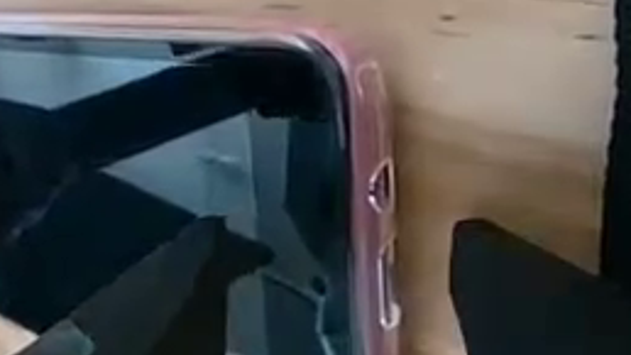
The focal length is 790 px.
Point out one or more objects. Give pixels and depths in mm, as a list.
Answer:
- pink case (123, 209): 148 mm

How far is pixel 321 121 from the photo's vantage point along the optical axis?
11.1cm

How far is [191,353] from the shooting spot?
79mm

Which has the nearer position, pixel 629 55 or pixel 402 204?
pixel 629 55

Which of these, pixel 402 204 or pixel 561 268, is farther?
pixel 402 204

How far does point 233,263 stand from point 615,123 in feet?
0.210

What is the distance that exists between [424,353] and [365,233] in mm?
23

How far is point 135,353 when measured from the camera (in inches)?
2.61

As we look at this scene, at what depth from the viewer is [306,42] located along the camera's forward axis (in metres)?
0.110

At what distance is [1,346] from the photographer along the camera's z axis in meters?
0.219

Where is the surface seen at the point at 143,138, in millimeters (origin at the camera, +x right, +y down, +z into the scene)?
(-31, -7, 138)

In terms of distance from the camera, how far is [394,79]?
113 millimetres

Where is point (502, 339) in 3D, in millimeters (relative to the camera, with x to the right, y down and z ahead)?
(21, 18, 91)

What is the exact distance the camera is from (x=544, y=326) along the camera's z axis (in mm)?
81

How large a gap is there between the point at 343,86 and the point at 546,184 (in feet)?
0.096

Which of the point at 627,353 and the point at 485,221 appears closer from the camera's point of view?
the point at 627,353

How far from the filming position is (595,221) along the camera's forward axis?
10.0cm

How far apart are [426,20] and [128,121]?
0.059 m
